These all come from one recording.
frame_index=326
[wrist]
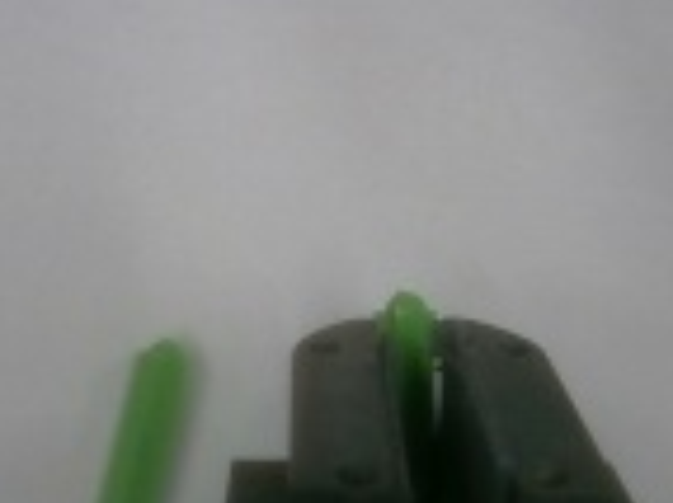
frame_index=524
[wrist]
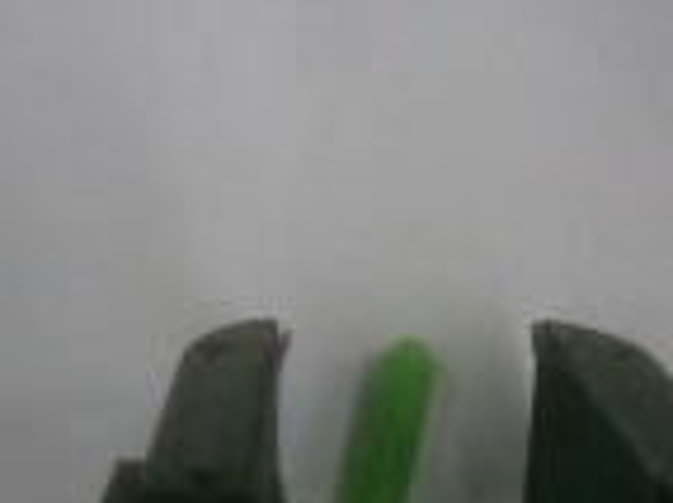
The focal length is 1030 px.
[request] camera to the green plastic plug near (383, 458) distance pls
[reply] 11.5 cm
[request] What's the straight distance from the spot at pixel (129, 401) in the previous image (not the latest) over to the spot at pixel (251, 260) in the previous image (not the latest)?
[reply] 2.4 cm
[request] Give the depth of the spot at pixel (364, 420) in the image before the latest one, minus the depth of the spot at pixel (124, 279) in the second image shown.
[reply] -3.7 cm
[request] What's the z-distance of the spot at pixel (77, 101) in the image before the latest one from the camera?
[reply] 13.7 cm
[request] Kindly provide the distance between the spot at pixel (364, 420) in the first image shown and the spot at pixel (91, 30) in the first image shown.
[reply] 7.9 cm
